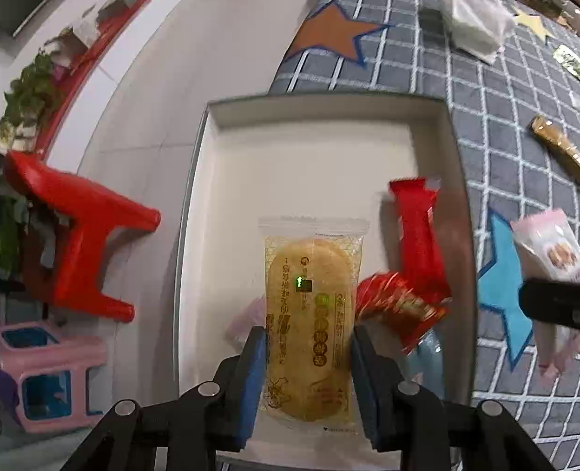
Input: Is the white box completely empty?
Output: No, it has packets inside.
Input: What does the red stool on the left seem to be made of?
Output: The red stool seems to be made of plastic.
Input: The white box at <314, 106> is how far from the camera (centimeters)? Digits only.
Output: 23.0
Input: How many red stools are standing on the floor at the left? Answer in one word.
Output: One
